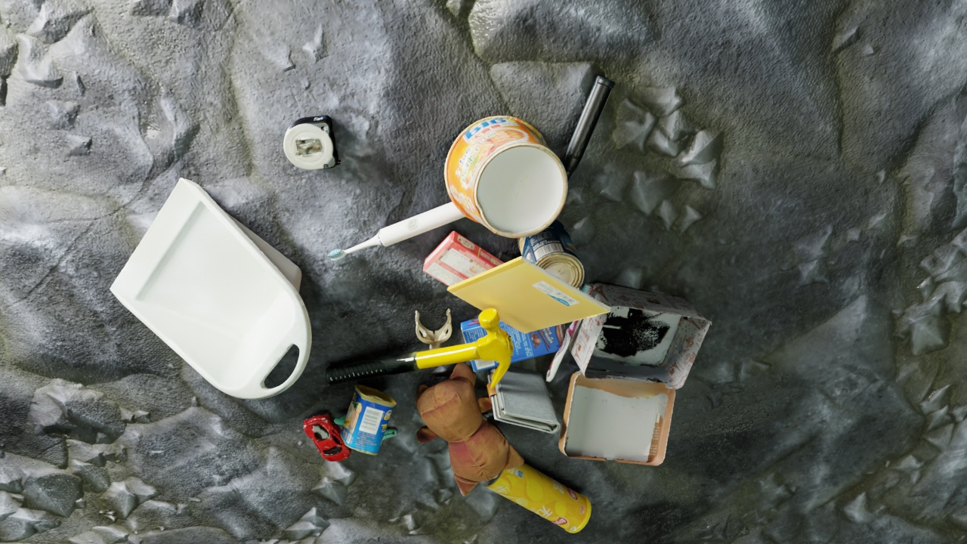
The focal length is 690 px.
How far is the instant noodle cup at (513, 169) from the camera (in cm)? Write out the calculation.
Edges: (444, 176), (567, 176)
Actual span: about 15.9 cm
Span in pixels = 567 - 444 = 123 px
Distance from the camera = focal length * actual span / span in pixels = 690 * 15.9 / 123 = 89.2 cm
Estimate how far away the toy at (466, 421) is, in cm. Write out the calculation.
Edges: (434, 385), (489, 481)
Actual span: about 17.9 cm
Span in pixels = sqrt((489 - 434)^2 + (481 - 385)^2) = 111 px
Distance from the camera = focal length * actual span / span in pixels = 690 * 17.9 / 111 = 111.3 cm
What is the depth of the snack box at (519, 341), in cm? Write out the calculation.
Edges: (470, 362), (561, 339)
Actual span: about 14.7 cm
Span in pixels = sqrt((561 - 470)^2 + (362 - 339)^2) = 94 px
Distance from the camera = focal length * actual span / span in pixels = 690 * 14.7 / 94 = 107.9 cm
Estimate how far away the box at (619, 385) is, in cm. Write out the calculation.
Edges: (650, 291), (591, 460)
Actual span: about 27.6 cm
Span in pixels = sqrt((650 - 591)^2 + (460 - 291)^2) = 179 px
Distance from the camera = focal length * actual span / span in pixels = 690 * 27.6 / 179 = 106.4 cm
